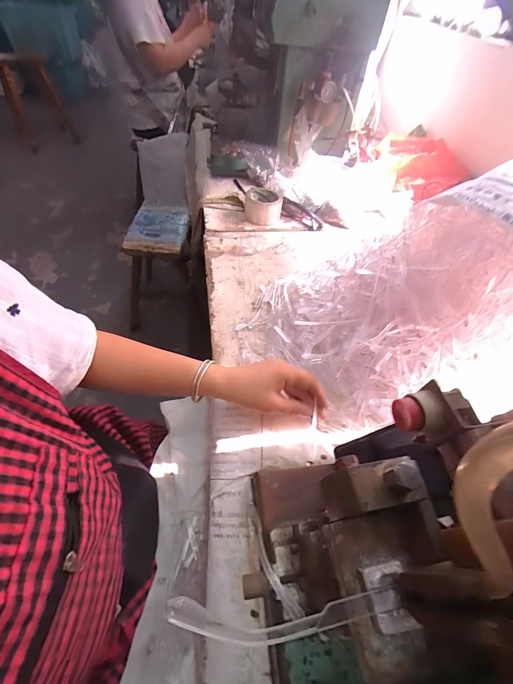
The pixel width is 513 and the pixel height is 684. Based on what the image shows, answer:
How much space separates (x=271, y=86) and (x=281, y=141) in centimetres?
13.9

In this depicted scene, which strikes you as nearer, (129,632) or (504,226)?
(129,632)

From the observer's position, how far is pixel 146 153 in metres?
1.57

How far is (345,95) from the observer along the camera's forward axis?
2.596 feet

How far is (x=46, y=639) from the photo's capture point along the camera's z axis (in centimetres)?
20.0

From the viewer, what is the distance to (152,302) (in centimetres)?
177.2

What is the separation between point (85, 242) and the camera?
2137mm

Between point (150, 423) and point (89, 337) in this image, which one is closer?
point (89, 337)

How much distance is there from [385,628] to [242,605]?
22.0 centimetres

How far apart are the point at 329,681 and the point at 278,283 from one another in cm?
60.1

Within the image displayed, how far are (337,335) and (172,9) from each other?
5.745 ft

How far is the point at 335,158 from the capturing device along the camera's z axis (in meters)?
0.91

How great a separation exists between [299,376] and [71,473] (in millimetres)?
267

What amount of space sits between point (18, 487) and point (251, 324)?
0.43 meters

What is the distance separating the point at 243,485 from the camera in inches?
15.63

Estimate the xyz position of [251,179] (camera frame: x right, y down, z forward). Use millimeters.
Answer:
(-17, -545, 972)

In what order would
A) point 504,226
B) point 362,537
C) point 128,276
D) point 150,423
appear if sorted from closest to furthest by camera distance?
point 362,537
point 504,226
point 150,423
point 128,276

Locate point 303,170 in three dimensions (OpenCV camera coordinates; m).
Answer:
(0.152, -0.561, 0.945)

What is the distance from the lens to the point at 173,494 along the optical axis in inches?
18.53

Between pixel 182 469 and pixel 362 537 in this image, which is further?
pixel 182 469

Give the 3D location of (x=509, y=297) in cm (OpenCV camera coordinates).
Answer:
(36.6, -6.4, 41.7)

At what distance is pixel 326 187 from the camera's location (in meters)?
0.92

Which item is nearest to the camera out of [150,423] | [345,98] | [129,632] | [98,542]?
[98,542]
